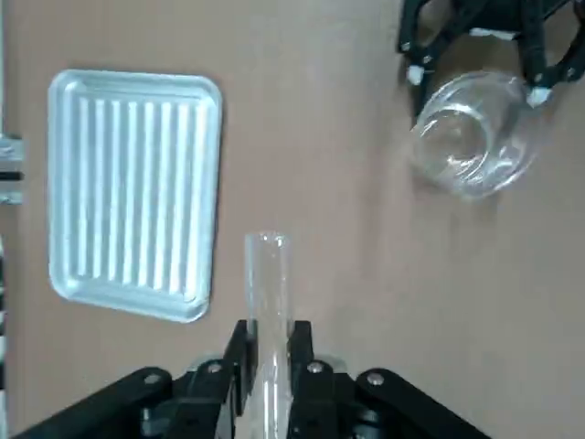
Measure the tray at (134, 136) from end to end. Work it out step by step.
True size ≈ 25.9 cm
Opposite edges: (123, 309), (137, 73)
Size in the image = √((137 - 123)² + (309 - 73)²) = 236 px
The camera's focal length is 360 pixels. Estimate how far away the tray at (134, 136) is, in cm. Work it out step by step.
Distance = focal length × true size / size in the image = 360 × 25.9 / 236 = 39.5 cm
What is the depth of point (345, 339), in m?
0.370
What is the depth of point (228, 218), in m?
0.377
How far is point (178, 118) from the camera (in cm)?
36.8
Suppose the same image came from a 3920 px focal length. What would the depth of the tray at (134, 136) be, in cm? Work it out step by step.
Distance = focal length × true size / size in the image = 3920 × 25.9 / 236 = 430.2 cm
